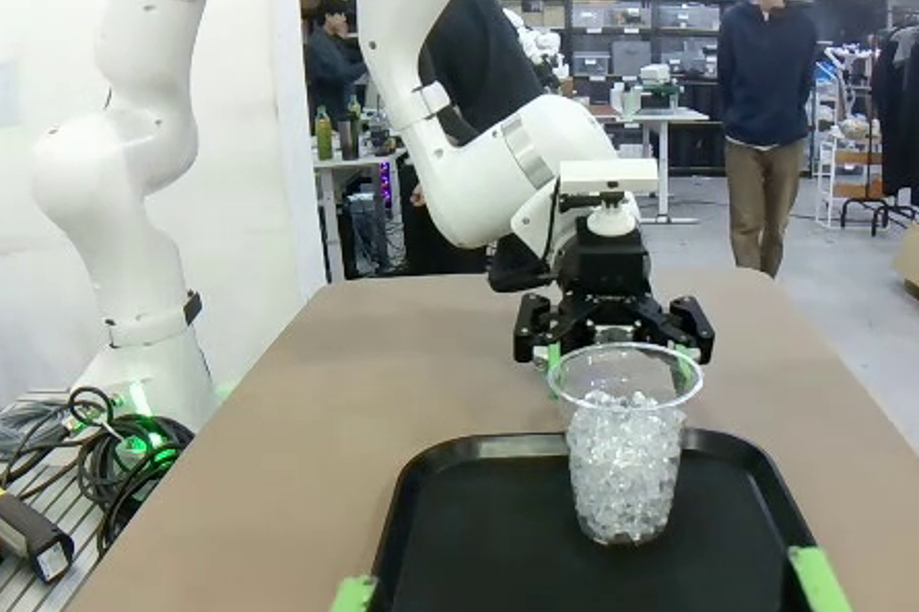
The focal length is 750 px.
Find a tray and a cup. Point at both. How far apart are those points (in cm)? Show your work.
Tray: at (485, 608), depth: about 39.1 cm
Cup: at (625, 439), depth: about 39.0 cm
Difference across the image: about 11.9 cm
Depth difference = 39.1 - 39.0 = 0.1 cm
Distance = sqrt(difference across the image^2 + depth difference^2) = sqrt(11.9^2 + 0.1^2) = 11.9 cm
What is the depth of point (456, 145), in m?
0.651
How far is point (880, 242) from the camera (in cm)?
404.6
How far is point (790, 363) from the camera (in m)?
0.656
